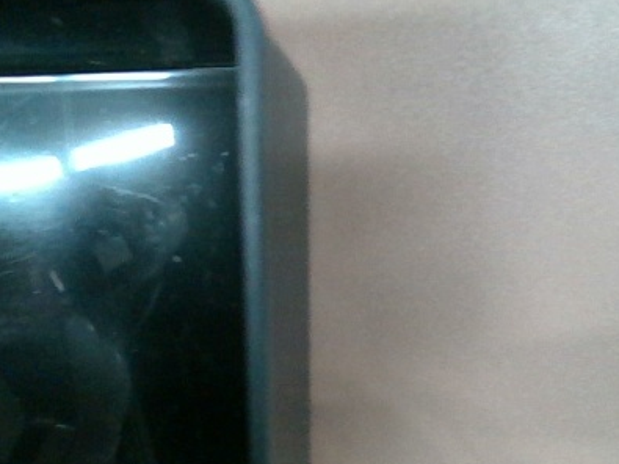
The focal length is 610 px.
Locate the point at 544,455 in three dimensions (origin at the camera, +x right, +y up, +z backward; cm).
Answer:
(8.4, -8.0, -21.2)

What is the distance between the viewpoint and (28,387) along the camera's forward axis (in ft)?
0.718

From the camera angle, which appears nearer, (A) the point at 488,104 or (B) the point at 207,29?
(B) the point at 207,29

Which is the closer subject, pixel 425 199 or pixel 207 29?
pixel 207 29

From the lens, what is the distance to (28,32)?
0.471ft

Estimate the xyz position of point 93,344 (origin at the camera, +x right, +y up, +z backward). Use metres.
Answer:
(-0.078, -0.040, -0.213)

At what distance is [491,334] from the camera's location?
0.208 meters

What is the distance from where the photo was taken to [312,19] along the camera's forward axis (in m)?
0.201

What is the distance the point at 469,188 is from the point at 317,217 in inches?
2.01

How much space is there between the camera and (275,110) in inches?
4.80

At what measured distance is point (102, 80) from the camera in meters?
0.192

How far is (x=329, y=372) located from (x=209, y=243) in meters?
0.064

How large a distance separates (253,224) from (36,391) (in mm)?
154

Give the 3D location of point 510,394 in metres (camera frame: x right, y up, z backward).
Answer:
(0.071, -0.057, -0.211)

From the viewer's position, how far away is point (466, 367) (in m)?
0.212

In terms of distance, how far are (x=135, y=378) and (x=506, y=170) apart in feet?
0.483

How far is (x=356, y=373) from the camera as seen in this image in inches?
8.57

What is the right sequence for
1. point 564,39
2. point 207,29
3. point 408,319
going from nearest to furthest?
1. point 207,29
2. point 564,39
3. point 408,319

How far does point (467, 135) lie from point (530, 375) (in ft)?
0.279

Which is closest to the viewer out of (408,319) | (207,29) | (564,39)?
(207,29)

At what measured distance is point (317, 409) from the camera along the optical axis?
220 mm

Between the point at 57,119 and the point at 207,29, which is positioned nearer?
the point at 207,29

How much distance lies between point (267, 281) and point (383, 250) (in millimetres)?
98
